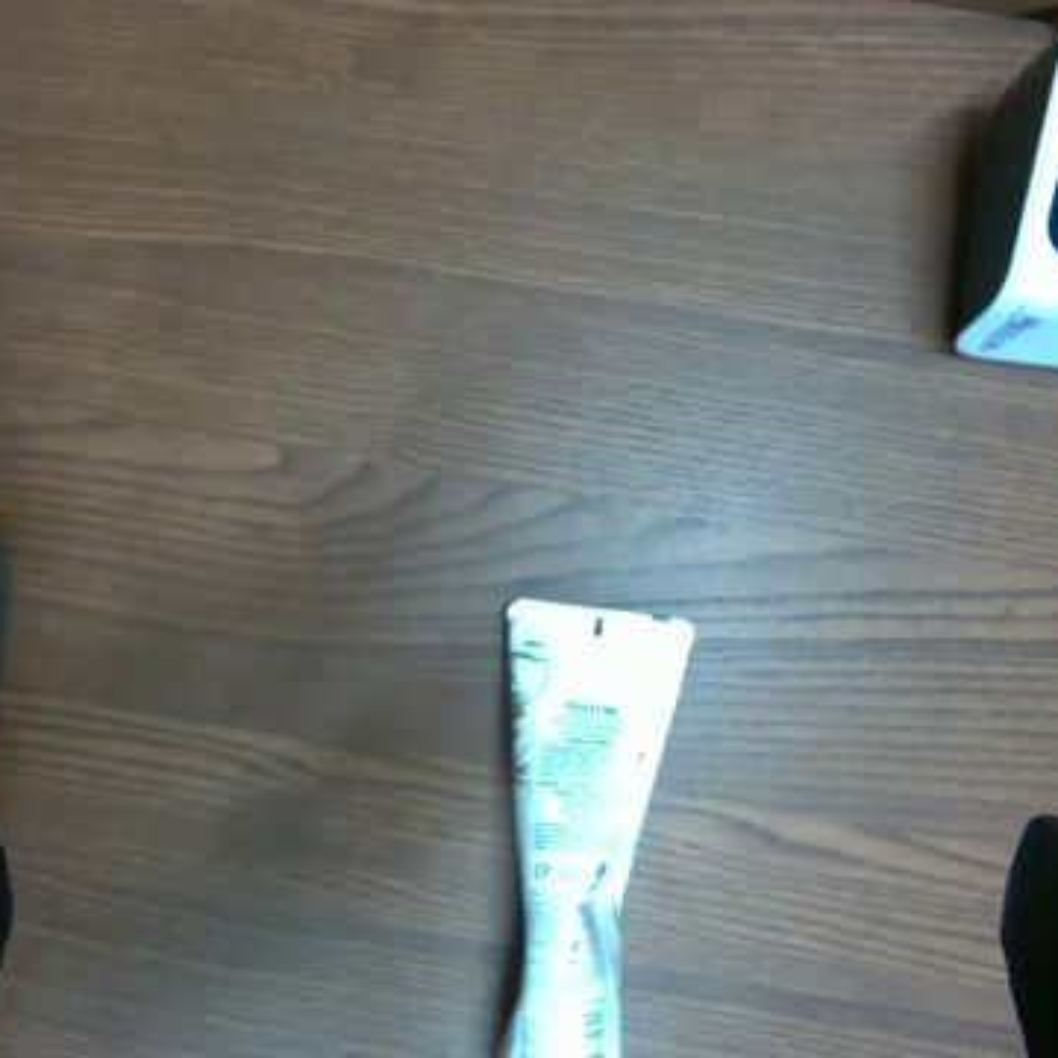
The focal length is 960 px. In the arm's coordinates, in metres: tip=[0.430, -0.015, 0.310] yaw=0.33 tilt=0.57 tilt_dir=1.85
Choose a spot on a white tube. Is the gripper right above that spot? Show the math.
White tube: pixel (595, 659)
Where the gripper would land: (463, 693)
Gap right in the picture ≈ 0.054 m
Gap up in the picture ≈ 0.015 m
Picture right, in the arm's axes = (cos(yaw), sin(yaw)) = (cos(0.33), sin(0.33)) = (0.946, 0.324)
Picture up, in the arm's axes = (-sin(yaw), cos(yaw)) = (-0.324, 0.946)
Move = gap right × picture right + gap up × picture up = 0.054 × (0.946, 0.324) + 0.015 × (-0.324, 0.946) = (0.046, 0.032) m
Goal = tip + move = (0.430, -0.015) + (0.046, 0.032) = (0.476, 0.017) m
Distance to move = √(0.046² + 0.032²) = 0.056 m
Lined up (within 0.02 m)? 0.056 ≥ 0.02, so no
